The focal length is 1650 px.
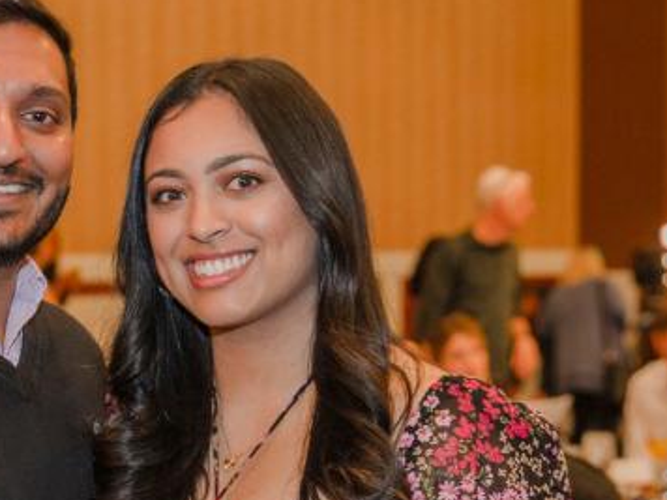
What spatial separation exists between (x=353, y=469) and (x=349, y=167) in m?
0.32

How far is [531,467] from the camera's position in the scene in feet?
5.12

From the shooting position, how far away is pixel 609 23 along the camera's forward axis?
40.0 ft

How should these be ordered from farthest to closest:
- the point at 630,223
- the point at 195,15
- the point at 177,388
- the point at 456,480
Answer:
1. the point at 630,223
2. the point at 195,15
3. the point at 177,388
4. the point at 456,480

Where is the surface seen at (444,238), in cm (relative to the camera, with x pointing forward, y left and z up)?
(813, -53, 5)

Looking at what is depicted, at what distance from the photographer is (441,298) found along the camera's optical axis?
7.95m

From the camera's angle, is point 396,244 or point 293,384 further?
point 396,244

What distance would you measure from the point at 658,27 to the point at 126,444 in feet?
35.3

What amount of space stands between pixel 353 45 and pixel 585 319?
7.56 ft

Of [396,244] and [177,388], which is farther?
[396,244]

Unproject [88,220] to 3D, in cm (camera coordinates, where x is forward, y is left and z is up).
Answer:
(948, 141, 18)

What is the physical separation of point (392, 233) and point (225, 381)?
913 centimetres

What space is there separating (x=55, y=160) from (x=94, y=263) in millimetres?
7718

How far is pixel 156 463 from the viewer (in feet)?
5.73

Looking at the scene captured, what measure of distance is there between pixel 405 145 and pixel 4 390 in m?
9.41

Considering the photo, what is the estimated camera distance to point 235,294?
166 centimetres

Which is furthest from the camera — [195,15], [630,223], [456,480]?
[630,223]

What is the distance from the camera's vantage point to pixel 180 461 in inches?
69.3

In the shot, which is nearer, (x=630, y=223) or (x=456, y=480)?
(x=456, y=480)

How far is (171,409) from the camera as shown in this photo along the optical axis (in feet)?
5.99

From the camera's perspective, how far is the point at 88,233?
9.47 m

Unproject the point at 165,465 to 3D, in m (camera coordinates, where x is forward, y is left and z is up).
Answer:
(1.75, 0.18, -0.23)

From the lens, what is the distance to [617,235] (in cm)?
1205
